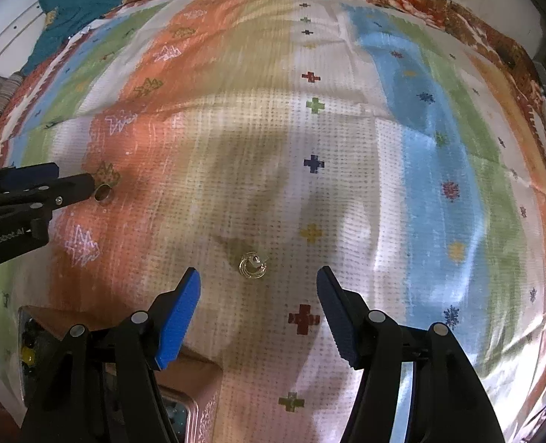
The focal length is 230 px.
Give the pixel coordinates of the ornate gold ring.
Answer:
[252,266]

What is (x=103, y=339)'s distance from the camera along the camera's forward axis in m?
0.061

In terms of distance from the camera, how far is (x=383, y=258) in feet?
0.507

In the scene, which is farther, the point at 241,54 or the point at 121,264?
the point at 241,54

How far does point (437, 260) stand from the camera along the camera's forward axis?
155 mm

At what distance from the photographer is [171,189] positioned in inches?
6.70

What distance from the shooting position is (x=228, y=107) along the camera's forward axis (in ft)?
0.605

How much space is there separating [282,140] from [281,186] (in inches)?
1.61

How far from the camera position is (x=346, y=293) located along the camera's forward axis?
9.5 centimetres

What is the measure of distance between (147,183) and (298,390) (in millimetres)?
193

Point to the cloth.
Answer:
(432, 196)

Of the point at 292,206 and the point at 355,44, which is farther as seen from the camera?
the point at 355,44

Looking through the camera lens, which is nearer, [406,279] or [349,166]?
[406,279]

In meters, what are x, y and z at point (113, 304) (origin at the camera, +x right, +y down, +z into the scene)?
(-0.124, 0.066, 0.140)

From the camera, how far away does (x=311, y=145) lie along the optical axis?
17.8 centimetres

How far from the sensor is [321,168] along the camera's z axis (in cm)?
17.3

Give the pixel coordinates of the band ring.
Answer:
(104, 193)

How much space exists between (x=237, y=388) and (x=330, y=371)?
0.063 metres

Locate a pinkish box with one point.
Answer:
(199, 388)

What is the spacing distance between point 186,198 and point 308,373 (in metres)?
0.152

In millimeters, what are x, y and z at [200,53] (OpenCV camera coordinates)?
(-88, -211, 222)
